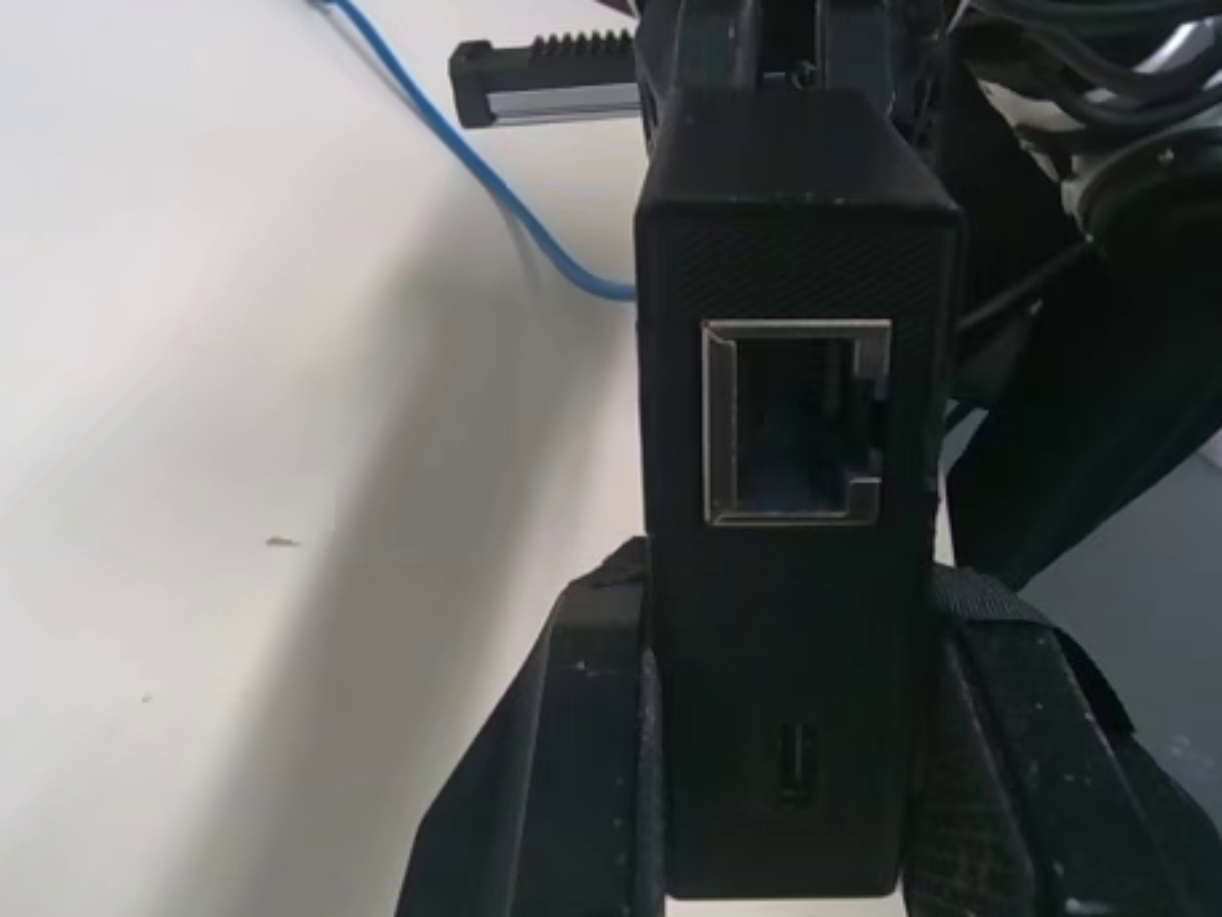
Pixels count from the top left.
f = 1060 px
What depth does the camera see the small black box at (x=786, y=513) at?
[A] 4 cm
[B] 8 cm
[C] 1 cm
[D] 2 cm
[B]

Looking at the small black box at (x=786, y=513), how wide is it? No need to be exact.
2 cm

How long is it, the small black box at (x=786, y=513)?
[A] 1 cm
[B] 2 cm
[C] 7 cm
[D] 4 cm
[C]

